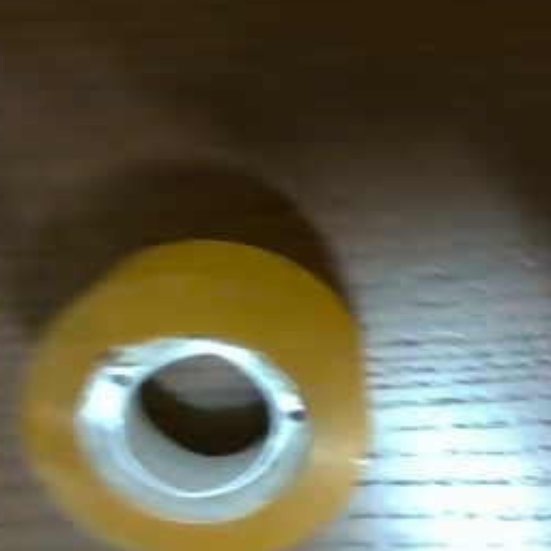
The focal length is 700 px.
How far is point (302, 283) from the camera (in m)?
0.113
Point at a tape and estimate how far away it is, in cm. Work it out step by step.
Pixel: (203, 300)
Edges: (22, 404), (364, 404)
Size in the image = 364 - 22 = 342 px
True size: about 5.5 cm
Distance from the camera = focal length * true size / size in the image = 700 * 5.5 / 342 = 11.3 cm
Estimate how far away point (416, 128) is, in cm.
11.2
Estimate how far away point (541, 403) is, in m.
0.131
